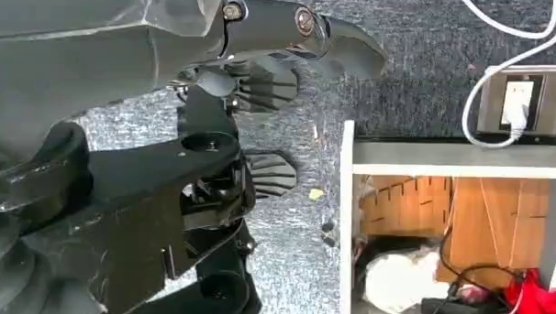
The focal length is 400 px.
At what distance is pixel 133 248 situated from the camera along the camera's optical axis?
0.288m

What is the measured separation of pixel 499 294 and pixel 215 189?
74.1 cm

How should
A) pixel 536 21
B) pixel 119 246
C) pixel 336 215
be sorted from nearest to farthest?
pixel 119 246
pixel 536 21
pixel 336 215

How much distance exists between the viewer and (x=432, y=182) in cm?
79.6

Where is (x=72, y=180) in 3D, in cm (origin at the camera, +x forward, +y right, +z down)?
(25.6, -13.2, 1.6)

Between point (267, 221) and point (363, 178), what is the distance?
10.76 inches

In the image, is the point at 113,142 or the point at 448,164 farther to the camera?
the point at 113,142

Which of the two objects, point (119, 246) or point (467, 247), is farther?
point (467, 247)

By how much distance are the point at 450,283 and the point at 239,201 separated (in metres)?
0.627

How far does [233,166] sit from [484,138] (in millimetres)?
596

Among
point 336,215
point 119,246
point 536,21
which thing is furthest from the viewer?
point 336,215

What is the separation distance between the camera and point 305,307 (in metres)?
1.078

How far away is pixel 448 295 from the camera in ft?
2.660

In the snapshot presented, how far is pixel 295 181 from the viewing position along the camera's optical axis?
35.66 inches

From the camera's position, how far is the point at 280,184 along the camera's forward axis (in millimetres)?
911

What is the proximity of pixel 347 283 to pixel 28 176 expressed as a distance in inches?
27.18

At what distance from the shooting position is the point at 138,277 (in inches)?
11.75

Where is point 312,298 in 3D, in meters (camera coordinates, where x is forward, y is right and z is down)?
(1.059, 0.093, 0.388)

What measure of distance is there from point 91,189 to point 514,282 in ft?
2.766

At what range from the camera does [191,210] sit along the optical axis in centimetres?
33.8

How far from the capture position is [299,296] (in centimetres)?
106.3

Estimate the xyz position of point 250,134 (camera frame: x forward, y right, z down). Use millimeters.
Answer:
(881, -62, -50)

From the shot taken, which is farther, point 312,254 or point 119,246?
point 312,254
